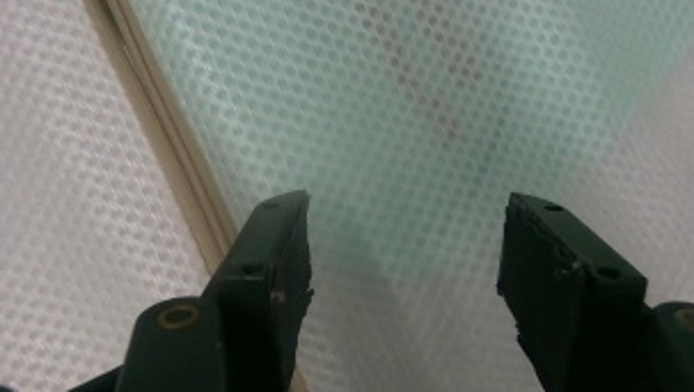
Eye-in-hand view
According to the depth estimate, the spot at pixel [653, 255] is 6 inches from the camera.
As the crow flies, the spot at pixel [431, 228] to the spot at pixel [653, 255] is 3 inches.
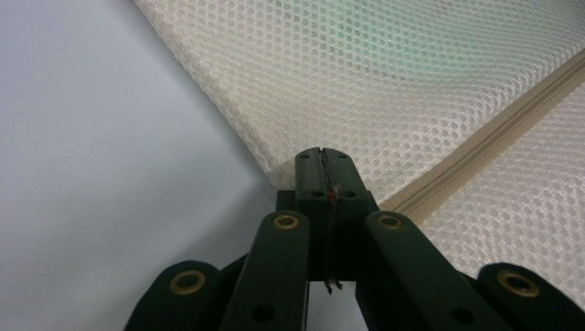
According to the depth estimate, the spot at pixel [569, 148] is 6 inches from the camera.
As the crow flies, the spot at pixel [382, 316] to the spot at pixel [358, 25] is 6 inches.
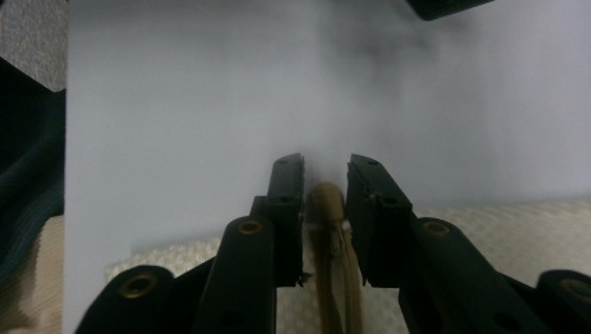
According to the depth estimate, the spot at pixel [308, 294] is 4 inches from the camera.
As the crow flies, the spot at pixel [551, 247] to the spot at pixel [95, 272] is 7 inches.
